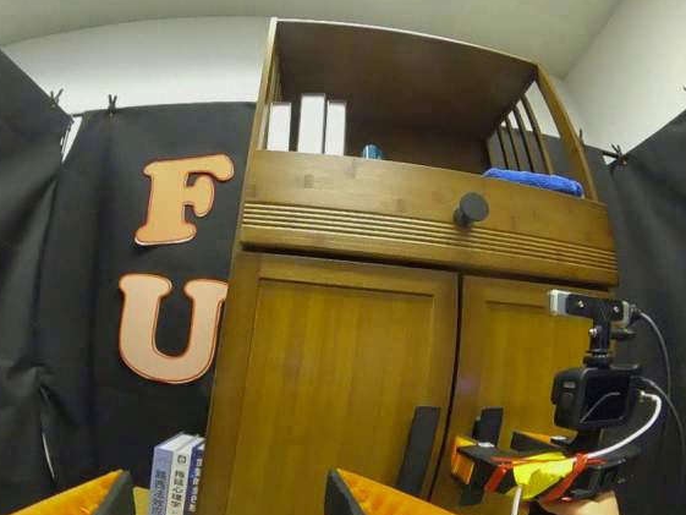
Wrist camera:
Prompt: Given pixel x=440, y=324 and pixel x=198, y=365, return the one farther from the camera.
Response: pixel x=198, y=365

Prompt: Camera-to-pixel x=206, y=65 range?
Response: 168 cm

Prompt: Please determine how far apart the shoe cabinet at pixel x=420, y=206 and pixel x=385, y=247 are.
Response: 8 cm

